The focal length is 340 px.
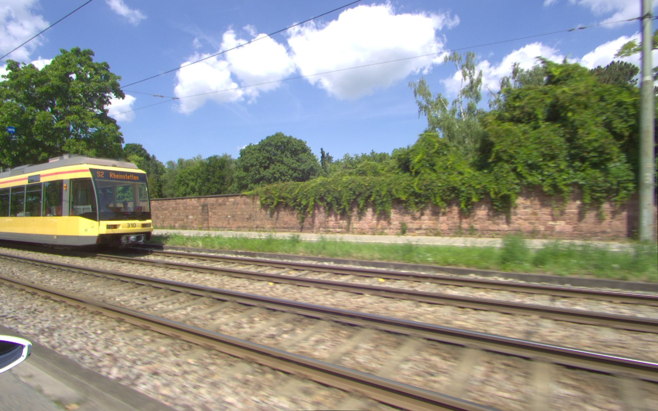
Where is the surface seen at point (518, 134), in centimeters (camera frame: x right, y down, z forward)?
(693, -272, 1233)

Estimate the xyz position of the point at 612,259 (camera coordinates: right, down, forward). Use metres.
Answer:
(5.55, 0.89, 6.61)

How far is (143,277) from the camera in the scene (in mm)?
7279

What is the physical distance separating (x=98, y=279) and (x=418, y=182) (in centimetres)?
1134

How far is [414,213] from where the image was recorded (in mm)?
14373

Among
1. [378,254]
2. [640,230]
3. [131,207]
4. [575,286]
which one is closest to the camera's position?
[575,286]

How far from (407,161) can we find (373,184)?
5.80ft

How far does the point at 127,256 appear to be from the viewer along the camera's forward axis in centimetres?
1203

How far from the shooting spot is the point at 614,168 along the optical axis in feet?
36.4

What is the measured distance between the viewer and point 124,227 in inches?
451

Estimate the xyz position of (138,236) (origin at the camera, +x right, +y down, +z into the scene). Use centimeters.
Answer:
(-651, 81, 1144)

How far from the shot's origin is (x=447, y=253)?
8.58 metres

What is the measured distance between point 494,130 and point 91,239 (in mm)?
14624

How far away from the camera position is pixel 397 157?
1613 cm

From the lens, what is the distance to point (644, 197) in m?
10.3

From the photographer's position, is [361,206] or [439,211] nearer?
[439,211]

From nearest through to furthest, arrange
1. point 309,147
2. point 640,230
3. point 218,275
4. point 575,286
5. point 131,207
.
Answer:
point 575,286 → point 218,275 → point 640,230 → point 131,207 → point 309,147

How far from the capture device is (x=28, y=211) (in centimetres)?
1355

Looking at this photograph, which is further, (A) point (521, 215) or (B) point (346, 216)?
(B) point (346, 216)

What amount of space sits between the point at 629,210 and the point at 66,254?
19766mm

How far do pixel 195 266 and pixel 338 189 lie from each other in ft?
27.3

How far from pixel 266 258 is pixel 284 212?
24.5ft
